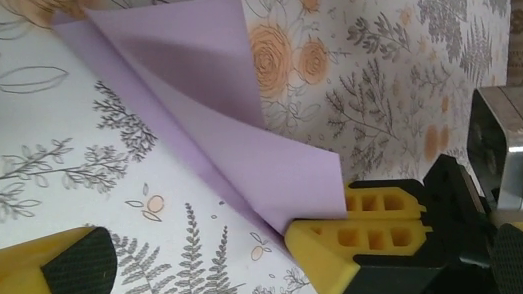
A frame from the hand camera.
- pointing line of jaws within 0.021 meters of the paper at x=202, y=109
- No.
- Find the depth of the paper at x=202, y=109. Use metres. Roughly is fine. Answer in a sentence.
- Relative to the camera, the paper at x=202, y=109 sits at a depth of 0.16 meters.
